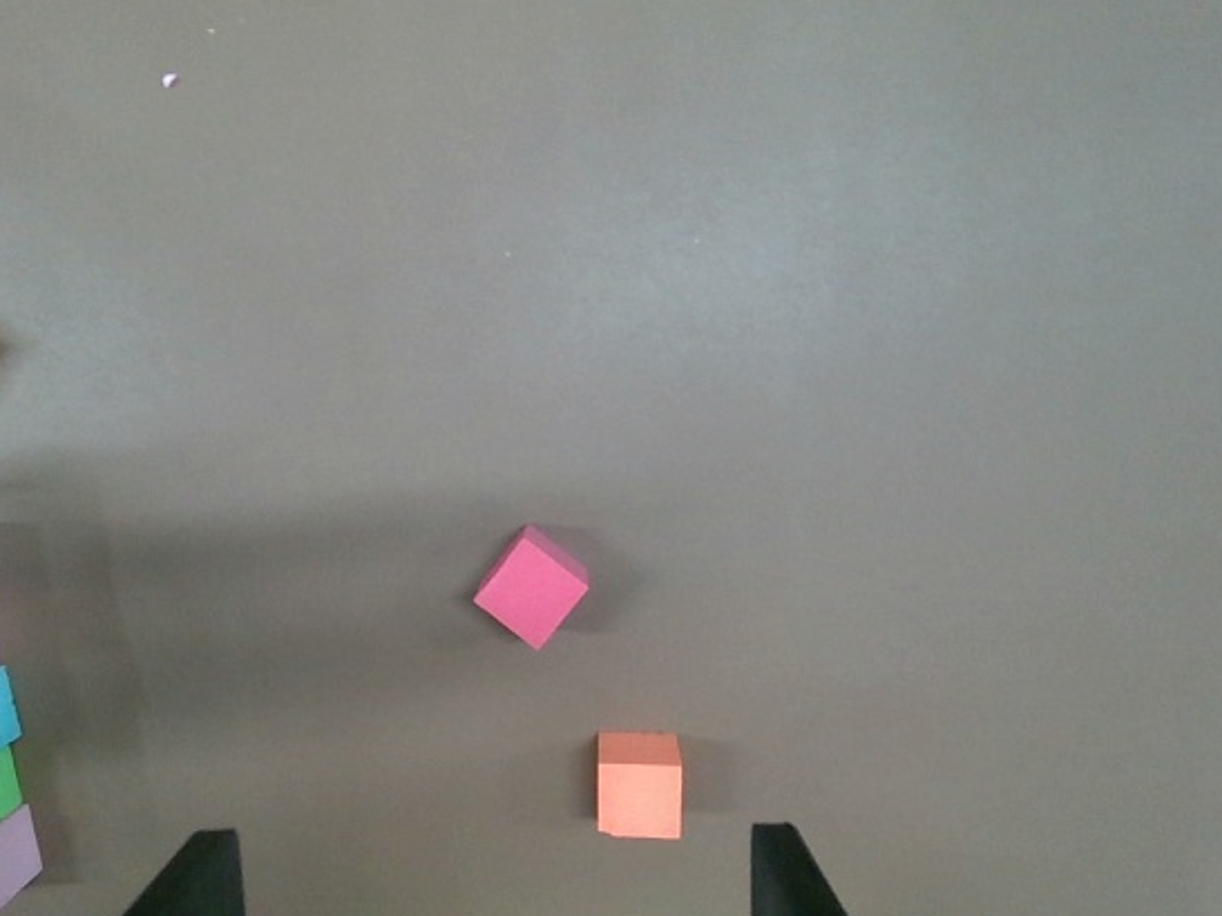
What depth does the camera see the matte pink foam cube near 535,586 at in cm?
61.4
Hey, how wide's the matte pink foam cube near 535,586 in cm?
6.3
